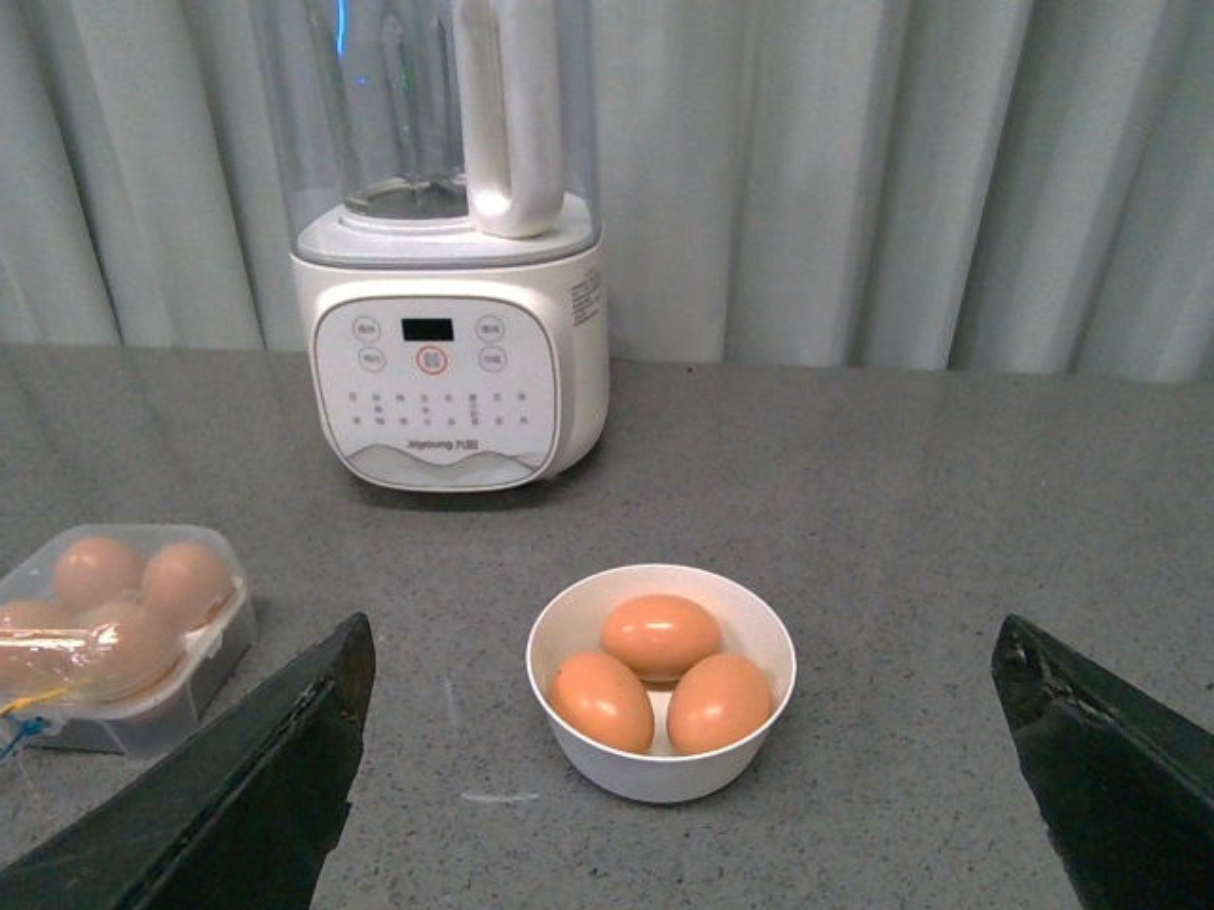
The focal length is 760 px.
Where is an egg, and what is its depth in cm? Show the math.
Location: (596, 692)
Endpoints: (556, 672), (654, 727)
Size in pixels = sqrt((654 - 556)^2 + (727 - 672)^2) = 112 px
Actual size: about 4.9 cm
Distance from the camera = focal length * actual size / size in pixels = 760 * 4.9 / 112 = 33.3 cm
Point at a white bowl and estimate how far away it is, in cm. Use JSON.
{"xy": [659, 776], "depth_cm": 30.0}
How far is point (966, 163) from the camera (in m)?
0.643
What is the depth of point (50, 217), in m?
0.695
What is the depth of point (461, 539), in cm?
48.9
